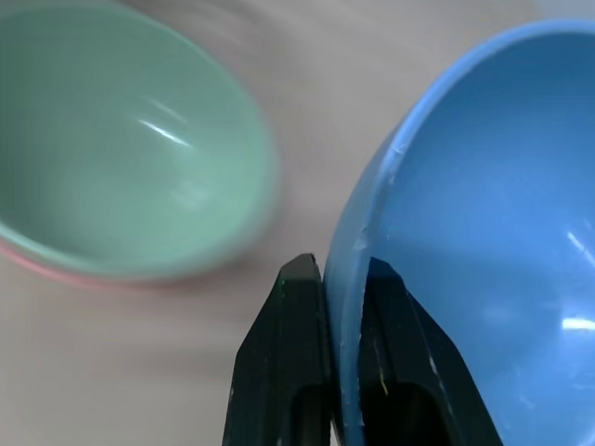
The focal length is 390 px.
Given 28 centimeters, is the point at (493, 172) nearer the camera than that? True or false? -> true
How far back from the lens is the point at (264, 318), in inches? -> It's roughly 2.8 inches from the lens.
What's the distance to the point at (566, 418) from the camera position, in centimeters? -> Close to 13.6 centimeters.
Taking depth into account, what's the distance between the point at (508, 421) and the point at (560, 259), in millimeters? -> It's about 60 millimeters.
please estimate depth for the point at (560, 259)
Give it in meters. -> Maybe 0.140 meters.
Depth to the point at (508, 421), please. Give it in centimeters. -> Its depth is about 13.4 centimeters.
